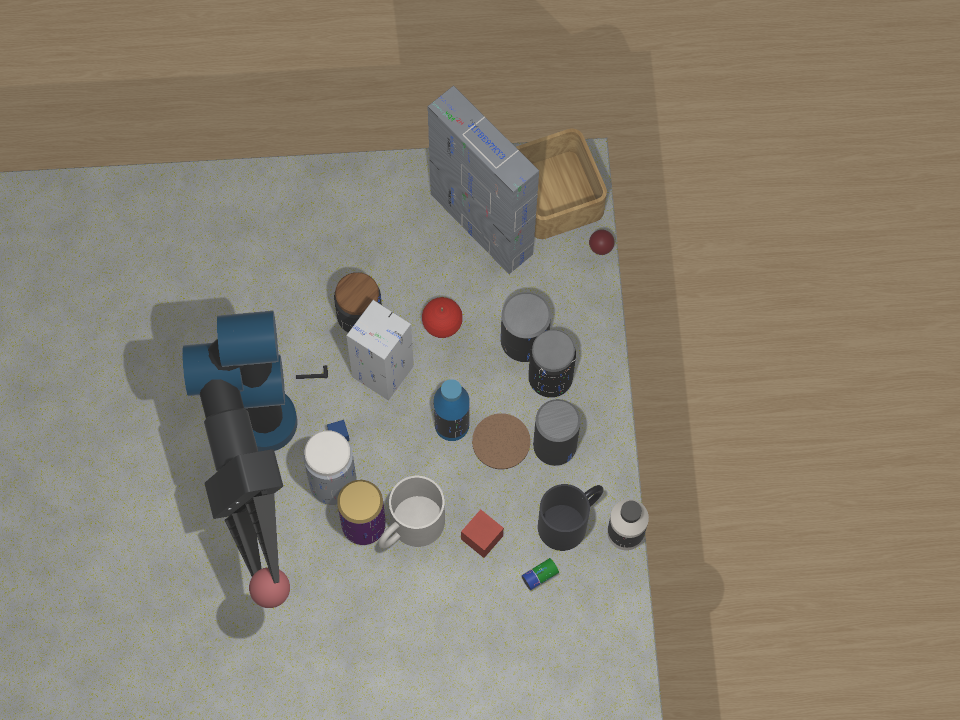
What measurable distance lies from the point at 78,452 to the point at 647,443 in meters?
1.349

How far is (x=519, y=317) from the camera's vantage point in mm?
3242

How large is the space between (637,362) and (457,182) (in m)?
1.123

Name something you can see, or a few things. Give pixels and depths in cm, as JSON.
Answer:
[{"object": "block", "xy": [482, 533], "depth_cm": 319.2}, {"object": "mug", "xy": [415, 513], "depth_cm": 324.4}]

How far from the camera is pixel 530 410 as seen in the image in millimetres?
3307

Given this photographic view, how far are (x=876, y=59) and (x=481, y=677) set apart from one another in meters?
1.952

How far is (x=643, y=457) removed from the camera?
167.05 inches

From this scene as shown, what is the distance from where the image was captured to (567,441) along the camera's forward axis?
10.410 feet

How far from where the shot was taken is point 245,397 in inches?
121.88

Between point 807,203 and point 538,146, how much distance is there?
46.77 inches

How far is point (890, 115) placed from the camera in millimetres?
4508

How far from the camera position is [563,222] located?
3.372 metres

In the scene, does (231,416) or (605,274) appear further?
(605,274)

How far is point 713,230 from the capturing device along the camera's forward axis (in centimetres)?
441.4

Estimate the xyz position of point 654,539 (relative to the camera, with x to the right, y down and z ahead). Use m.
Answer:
(0.336, 0.345, 4.185)

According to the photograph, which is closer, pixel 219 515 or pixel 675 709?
pixel 219 515

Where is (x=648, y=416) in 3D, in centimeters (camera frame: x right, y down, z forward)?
(33.1, 11.1, 427.3)

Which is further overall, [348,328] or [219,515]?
[348,328]
